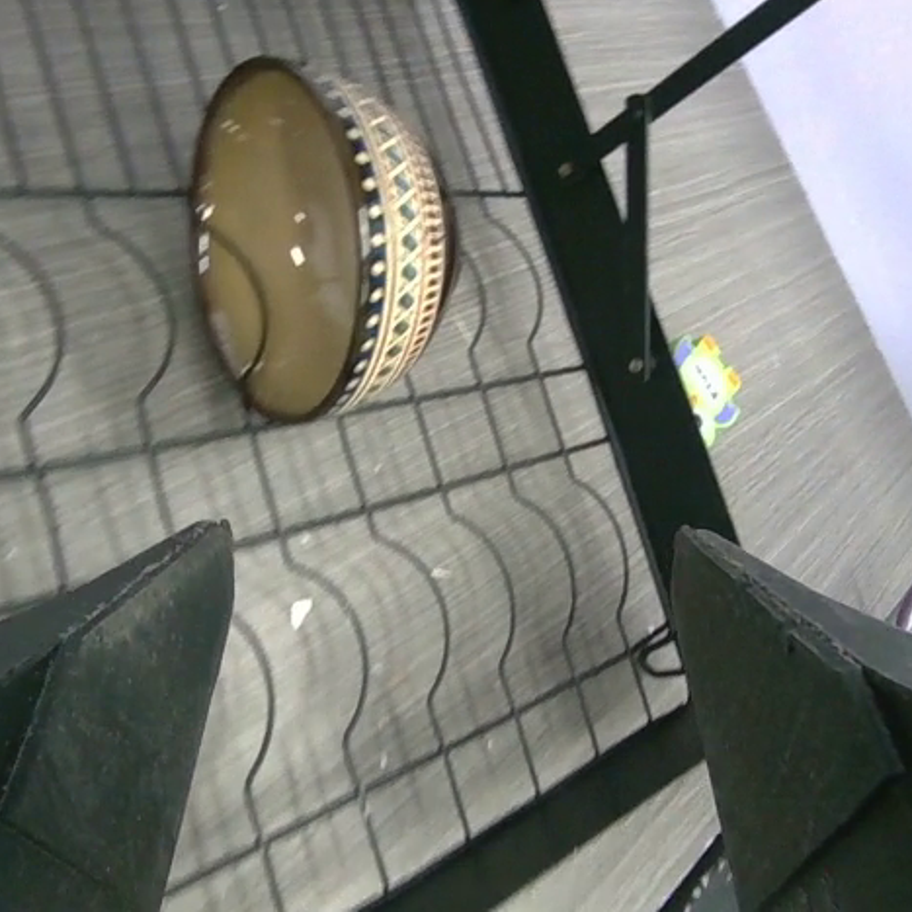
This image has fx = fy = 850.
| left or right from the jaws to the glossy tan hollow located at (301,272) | Left |
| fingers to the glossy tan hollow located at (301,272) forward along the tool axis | 158 mm |
